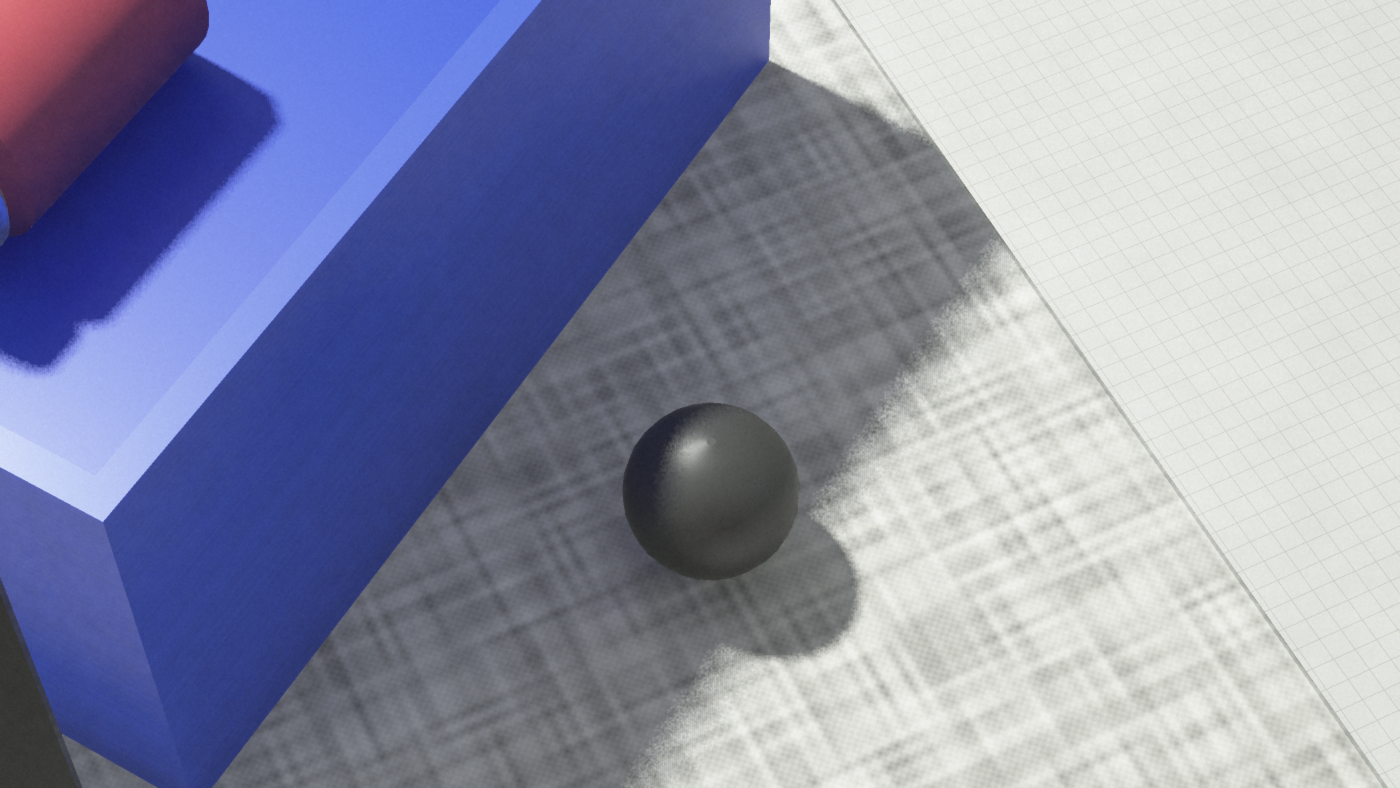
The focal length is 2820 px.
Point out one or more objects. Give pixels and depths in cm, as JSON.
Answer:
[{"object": "ball", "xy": [711, 491], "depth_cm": 63.7}]

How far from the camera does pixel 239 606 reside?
0.61 m

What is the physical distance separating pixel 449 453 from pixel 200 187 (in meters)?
0.11

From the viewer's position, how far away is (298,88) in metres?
0.75

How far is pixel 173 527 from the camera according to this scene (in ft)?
1.85

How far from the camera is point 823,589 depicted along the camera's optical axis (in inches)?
26.24

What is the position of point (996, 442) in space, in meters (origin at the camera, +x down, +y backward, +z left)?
(0.012, -0.691, -0.073)

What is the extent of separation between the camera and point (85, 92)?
69.8 centimetres

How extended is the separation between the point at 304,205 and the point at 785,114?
0.13 meters

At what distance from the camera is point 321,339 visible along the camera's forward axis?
1.925 ft

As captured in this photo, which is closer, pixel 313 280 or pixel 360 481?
pixel 313 280

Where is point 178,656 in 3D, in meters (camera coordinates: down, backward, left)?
(0.055, -0.591, 0.109)

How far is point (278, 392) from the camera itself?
57.9 centimetres

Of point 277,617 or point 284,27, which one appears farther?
point 284,27

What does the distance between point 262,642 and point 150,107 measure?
0.19 meters

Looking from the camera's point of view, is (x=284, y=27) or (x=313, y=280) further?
(x=284, y=27)

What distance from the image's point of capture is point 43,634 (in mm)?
601

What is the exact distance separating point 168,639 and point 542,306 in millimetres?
148
